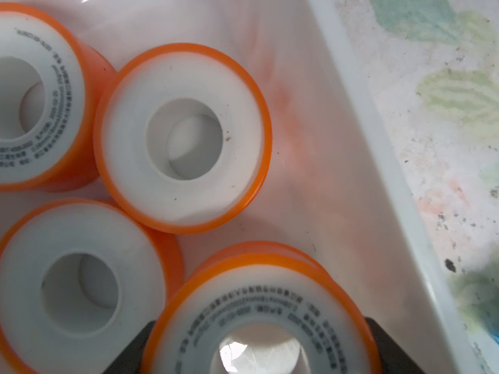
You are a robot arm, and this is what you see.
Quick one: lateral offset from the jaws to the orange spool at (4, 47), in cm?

left 10

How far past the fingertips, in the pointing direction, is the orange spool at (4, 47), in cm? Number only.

5

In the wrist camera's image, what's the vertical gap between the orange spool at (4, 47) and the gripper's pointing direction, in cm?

up 8

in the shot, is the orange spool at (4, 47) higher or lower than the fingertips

higher

